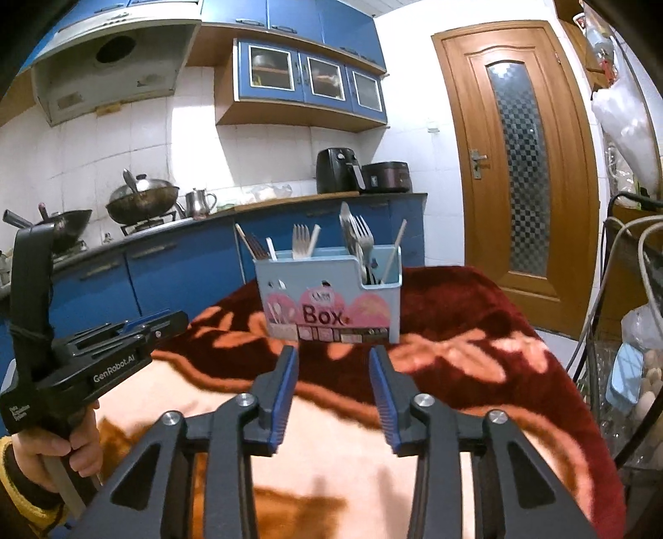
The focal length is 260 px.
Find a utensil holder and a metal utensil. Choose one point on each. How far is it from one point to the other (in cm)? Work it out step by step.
Utensil holder: at (316, 298), depth ≈ 30.8 cm
Metal utensil: at (401, 231), depth ≈ 31.6 cm
Gap in the image plane ≈ 13.9 cm
Depth gap = 31.6 - 30.8 = 0.8 cm
Total distance = √(gap in the image plane² + depth gap²) = √(13.9² + 0.8²) = 13.9 cm
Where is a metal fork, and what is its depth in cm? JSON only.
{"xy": [300, 231], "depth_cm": 34.9}
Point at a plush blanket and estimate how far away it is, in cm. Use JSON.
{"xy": [335, 481], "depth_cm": 13.7}
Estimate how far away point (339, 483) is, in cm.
13.5
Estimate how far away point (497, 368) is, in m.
0.213
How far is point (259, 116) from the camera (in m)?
1.084
